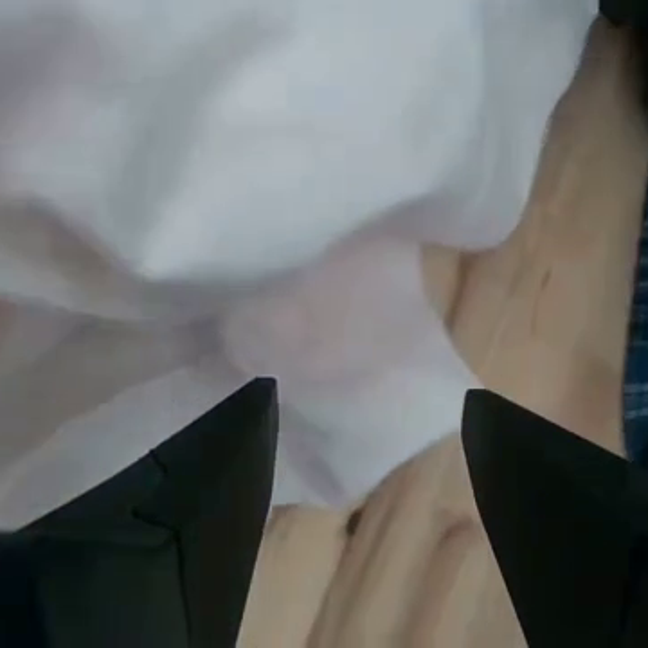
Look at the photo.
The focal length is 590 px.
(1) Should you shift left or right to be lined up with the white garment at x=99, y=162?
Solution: Left.
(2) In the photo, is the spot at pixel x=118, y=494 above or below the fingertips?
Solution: Below.
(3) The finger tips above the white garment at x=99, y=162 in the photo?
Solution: No.
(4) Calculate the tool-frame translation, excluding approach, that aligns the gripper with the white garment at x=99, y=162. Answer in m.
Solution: Left: 0.056 m; up: 0.045 m.
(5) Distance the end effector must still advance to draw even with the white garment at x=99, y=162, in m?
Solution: 0.032 m.
